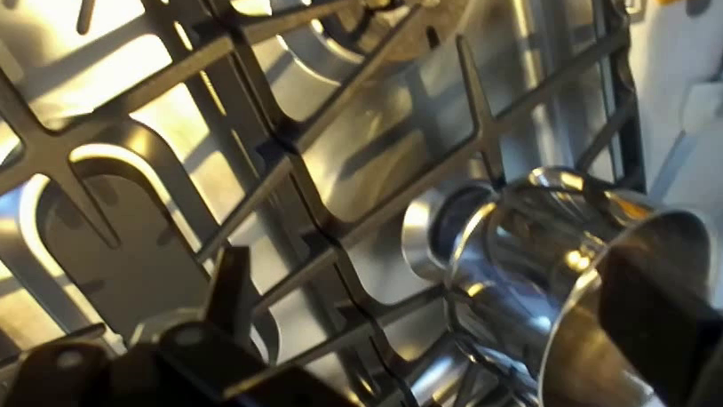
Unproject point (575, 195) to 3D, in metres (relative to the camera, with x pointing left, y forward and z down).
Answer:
(-0.145, 0.461, -0.005)

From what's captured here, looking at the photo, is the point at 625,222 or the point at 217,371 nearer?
the point at 217,371

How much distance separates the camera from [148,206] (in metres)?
0.366

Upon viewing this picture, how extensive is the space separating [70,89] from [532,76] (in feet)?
1.081

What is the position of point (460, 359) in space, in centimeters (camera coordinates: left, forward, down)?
(-7.7, 52.1, 12.3)

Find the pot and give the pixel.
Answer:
(511, 263)

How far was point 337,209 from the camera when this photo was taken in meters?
0.453

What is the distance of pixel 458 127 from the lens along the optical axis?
487 millimetres

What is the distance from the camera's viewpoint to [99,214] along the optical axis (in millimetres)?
350

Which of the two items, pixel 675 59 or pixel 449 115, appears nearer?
pixel 449 115

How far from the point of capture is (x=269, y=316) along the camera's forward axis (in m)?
0.449

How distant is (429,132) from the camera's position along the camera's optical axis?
0.476 meters

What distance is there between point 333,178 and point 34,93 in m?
0.199

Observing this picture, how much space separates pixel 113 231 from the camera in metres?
0.360

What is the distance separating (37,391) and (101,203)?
27.2 centimetres

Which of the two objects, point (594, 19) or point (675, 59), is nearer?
point (594, 19)

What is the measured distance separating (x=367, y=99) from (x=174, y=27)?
0.144 metres

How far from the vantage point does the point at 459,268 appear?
0.484 metres
